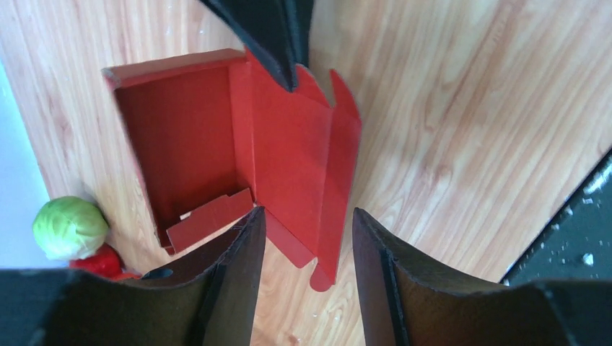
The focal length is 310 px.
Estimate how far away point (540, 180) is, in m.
0.15
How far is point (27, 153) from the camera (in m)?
0.58
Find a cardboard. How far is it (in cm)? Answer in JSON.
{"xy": [241, 143], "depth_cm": 24.1}
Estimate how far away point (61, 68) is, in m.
0.38
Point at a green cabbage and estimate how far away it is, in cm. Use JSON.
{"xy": [71, 226], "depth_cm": 44.6}
